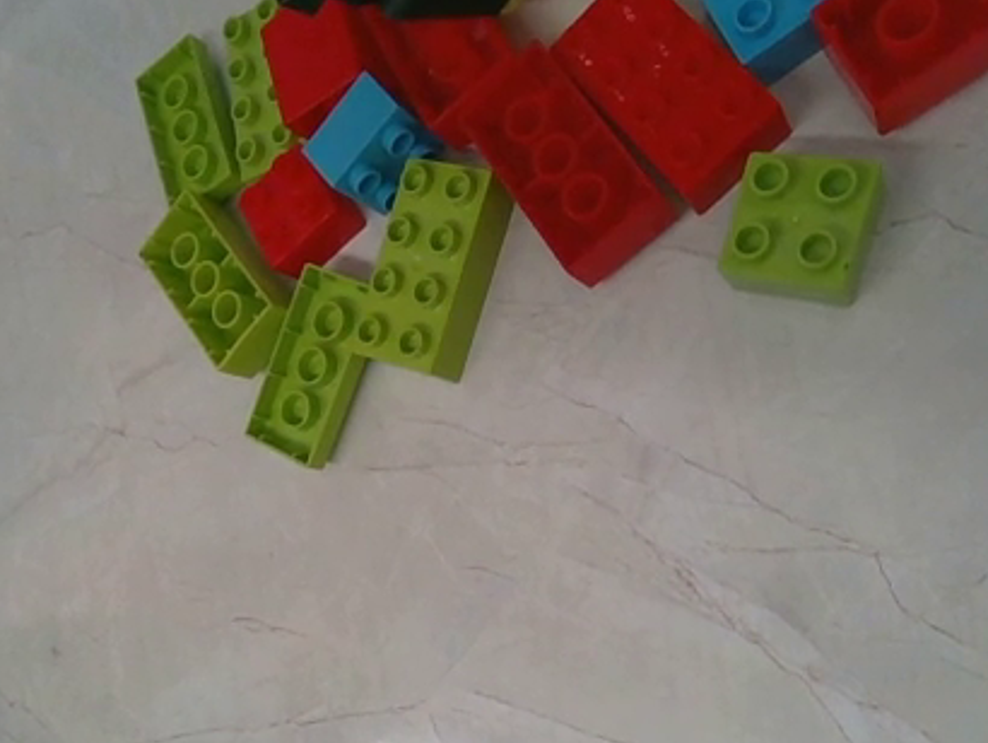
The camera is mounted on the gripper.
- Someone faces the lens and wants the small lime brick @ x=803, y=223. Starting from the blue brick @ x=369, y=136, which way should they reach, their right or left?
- left
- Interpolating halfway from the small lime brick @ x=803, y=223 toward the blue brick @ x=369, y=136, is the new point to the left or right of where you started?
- left
